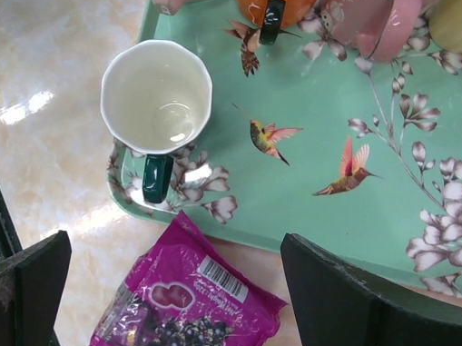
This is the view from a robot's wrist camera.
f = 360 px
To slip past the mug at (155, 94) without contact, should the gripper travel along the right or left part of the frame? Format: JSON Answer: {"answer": "right"}
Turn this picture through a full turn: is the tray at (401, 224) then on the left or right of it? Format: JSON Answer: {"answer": "right"}
